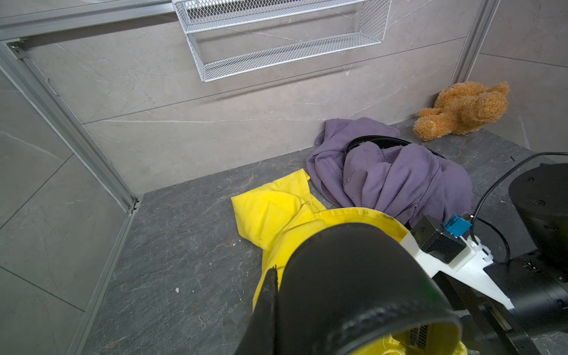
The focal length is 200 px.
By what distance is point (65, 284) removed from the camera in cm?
40.5

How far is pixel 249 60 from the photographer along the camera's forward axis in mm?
481

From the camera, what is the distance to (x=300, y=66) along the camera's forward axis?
56.2 cm

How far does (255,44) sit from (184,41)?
16.8cm

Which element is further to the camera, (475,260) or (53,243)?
(53,243)

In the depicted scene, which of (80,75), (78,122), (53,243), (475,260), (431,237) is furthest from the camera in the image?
(78,122)

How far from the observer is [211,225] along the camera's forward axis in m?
0.496

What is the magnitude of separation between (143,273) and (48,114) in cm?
39.8

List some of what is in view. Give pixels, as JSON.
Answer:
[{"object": "belt", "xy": [353, 276]}]

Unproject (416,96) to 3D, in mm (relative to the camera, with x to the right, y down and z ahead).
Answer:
(482, -248, 723)

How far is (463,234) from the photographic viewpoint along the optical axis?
0.194 meters

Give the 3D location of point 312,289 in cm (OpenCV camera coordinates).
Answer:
(0.9, 3.6, 6.4)

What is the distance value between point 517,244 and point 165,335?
25.73 inches

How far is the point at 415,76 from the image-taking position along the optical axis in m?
0.678

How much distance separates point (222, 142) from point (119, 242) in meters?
0.376

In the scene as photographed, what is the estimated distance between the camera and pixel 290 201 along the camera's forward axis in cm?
45.8

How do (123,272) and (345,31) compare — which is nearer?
(123,272)

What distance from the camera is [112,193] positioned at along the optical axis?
0.584 meters
